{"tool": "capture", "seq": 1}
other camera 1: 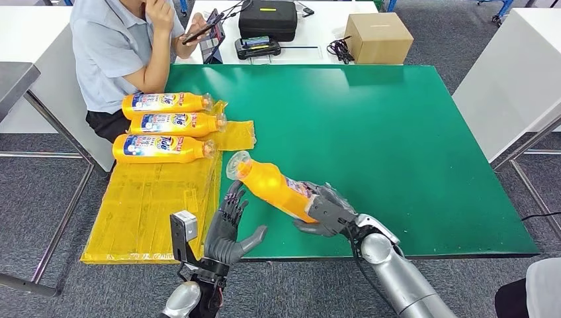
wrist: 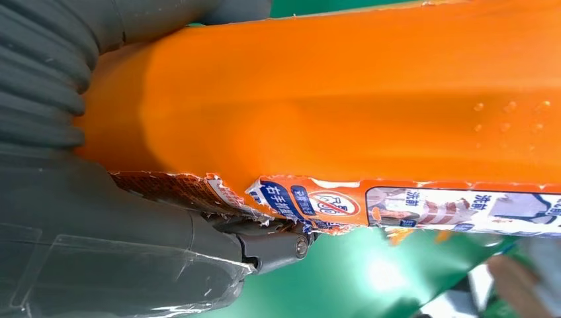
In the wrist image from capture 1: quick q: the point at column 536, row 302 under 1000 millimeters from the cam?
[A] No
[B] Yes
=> B
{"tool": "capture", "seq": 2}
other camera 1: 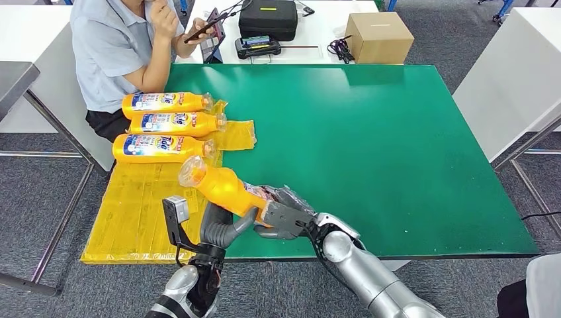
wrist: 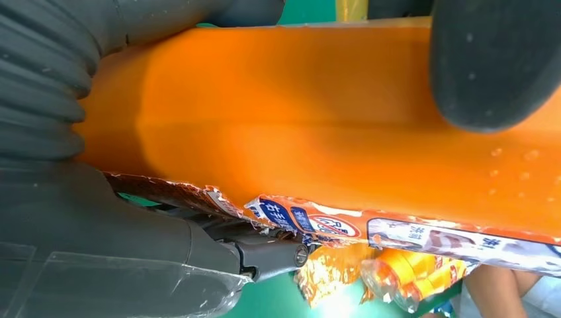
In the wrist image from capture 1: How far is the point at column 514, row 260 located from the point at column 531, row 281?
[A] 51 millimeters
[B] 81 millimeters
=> A
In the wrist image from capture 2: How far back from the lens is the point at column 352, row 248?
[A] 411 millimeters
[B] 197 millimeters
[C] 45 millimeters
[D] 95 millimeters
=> A
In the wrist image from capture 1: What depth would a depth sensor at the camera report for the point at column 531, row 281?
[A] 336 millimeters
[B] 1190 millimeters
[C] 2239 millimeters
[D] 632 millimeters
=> D
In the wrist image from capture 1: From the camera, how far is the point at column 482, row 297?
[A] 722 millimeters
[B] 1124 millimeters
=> A
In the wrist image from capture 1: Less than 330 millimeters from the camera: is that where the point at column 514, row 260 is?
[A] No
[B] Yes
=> A
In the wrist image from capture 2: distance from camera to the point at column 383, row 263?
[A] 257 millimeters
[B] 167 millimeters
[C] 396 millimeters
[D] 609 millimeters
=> C
